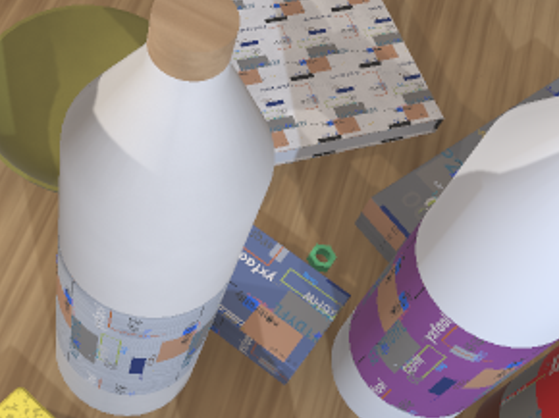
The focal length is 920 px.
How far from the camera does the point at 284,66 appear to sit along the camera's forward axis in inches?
26.77

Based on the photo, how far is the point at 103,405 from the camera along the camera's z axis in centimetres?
53.4

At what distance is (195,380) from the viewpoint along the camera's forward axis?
0.568 meters

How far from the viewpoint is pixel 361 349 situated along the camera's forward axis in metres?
0.541

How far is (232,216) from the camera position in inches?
14.04

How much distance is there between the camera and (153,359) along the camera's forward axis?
465mm
